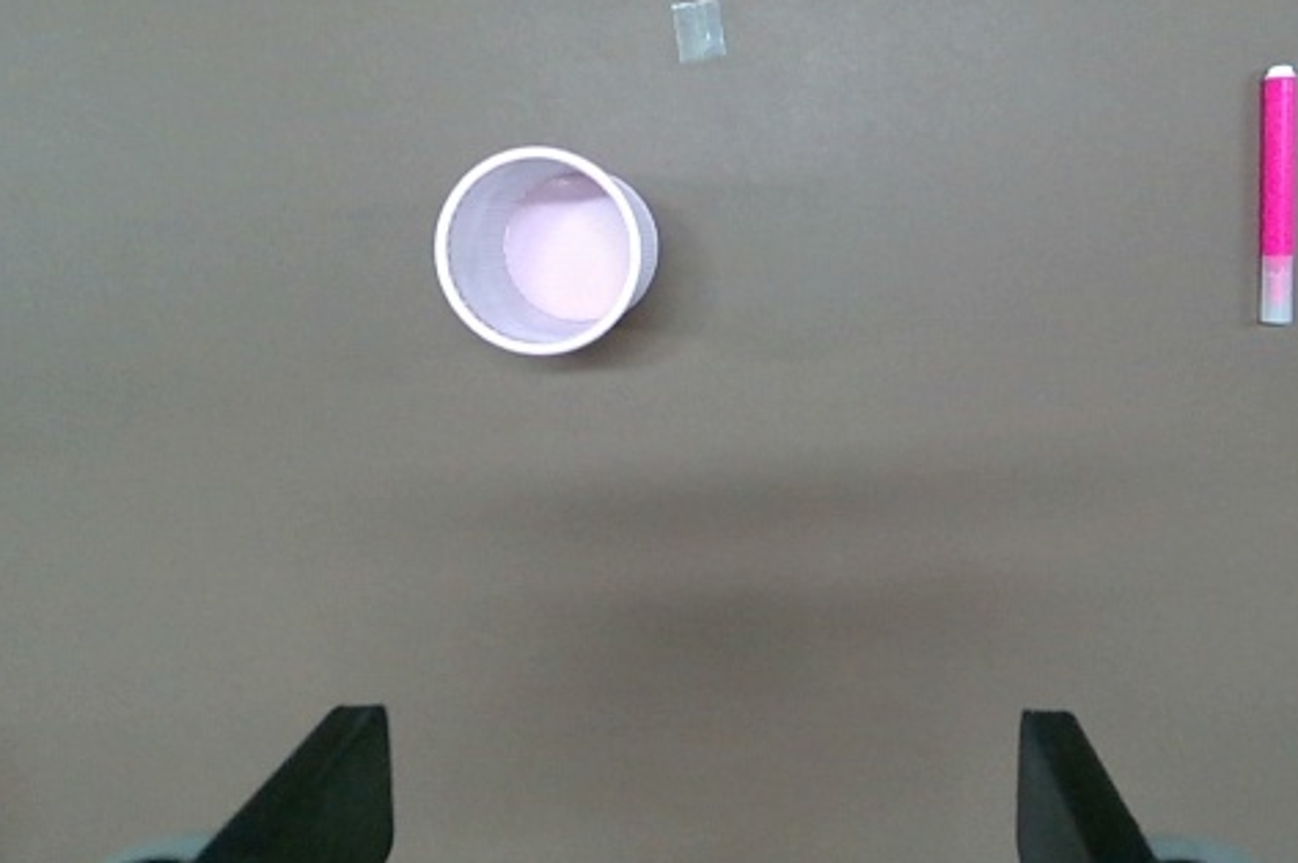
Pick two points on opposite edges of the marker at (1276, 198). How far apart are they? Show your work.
Real span ≈ 12.9 cm
Endpoints: (1274, 325), (1280, 67)
Span in pixels = √((1280 - 1274)² + (325 - 67)²) = 258 px
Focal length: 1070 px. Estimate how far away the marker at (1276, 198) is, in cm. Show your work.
Depth = focal length × real span / span in pixels = 1070 × 12.9 / 258 = 53.5 cm
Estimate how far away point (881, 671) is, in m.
0.570
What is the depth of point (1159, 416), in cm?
55.2
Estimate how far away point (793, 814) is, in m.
0.581
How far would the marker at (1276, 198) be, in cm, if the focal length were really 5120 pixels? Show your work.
Depth = focal length × real span / span in pixels = 5120 × 12.9 / 258 = 256.0 cm
